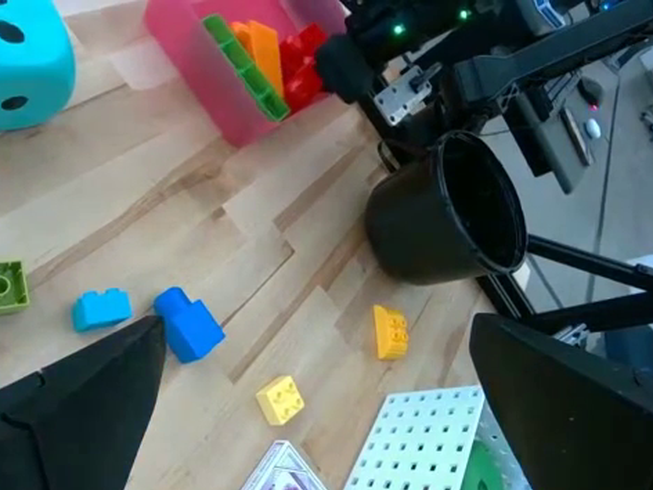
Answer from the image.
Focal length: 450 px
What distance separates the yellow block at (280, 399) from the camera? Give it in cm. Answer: 39.5 cm.
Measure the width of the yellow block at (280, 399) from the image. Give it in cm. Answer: 3.6 cm.
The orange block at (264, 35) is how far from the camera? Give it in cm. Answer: 51.5 cm.
